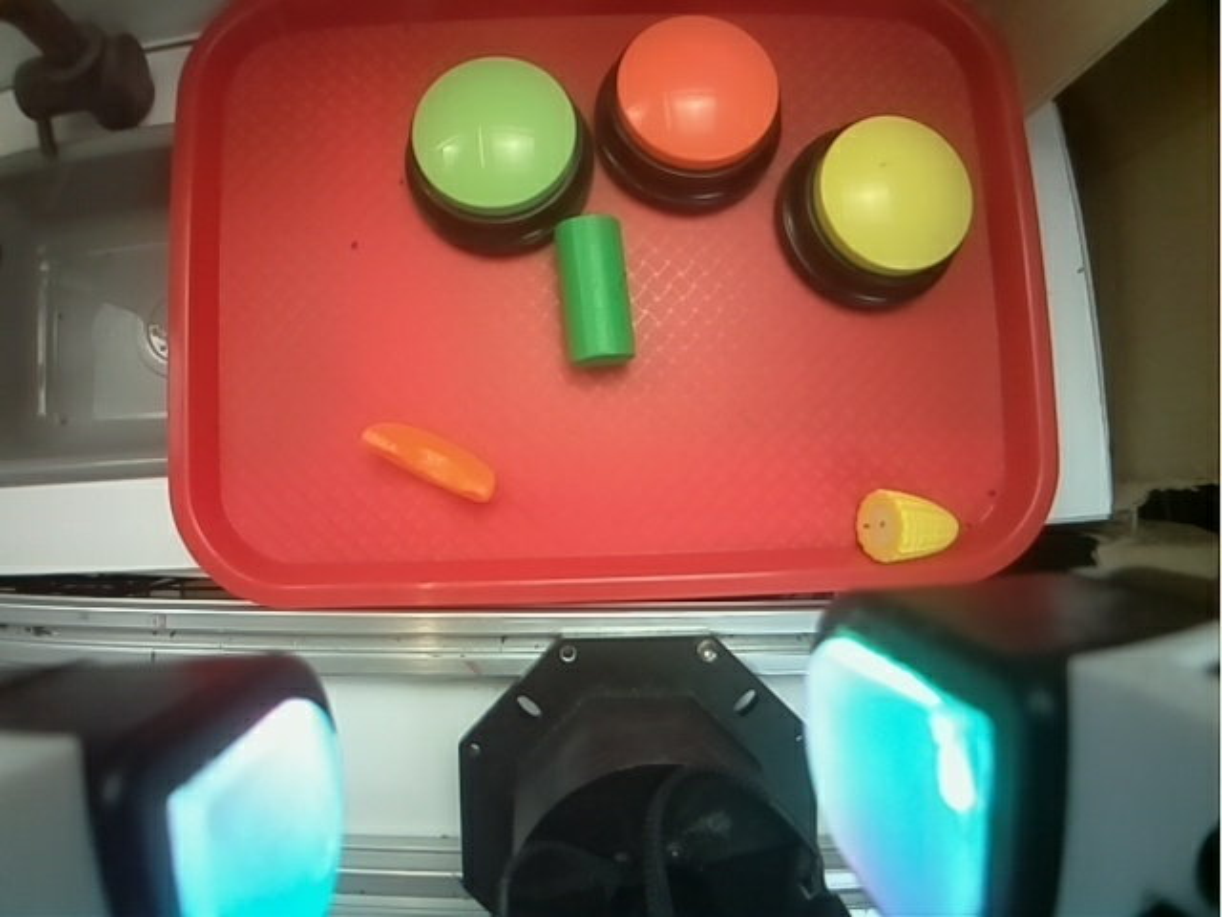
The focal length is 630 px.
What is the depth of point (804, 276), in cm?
29.0
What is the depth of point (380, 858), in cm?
29.0
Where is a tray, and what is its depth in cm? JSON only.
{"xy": [268, 383], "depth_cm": 29.0}
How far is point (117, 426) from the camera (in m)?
0.30
